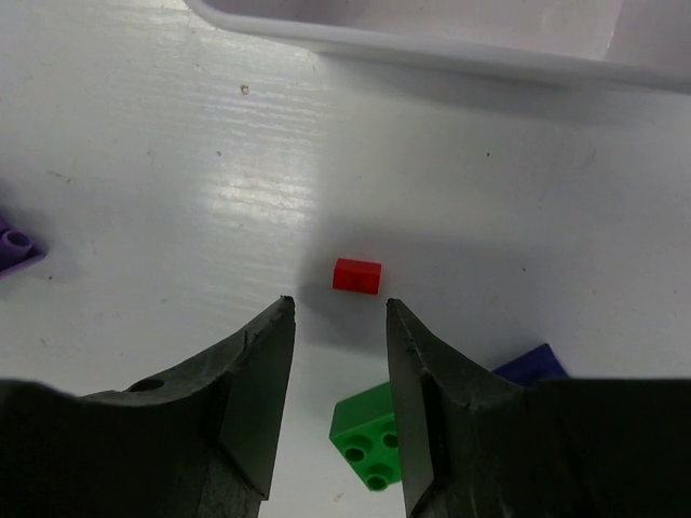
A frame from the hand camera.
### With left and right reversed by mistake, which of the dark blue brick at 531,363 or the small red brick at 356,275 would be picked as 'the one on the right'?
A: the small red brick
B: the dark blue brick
A: the small red brick

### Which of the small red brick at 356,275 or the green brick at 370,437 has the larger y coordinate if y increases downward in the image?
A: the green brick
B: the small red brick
A: the green brick

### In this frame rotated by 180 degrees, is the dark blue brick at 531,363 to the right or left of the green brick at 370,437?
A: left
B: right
A: left

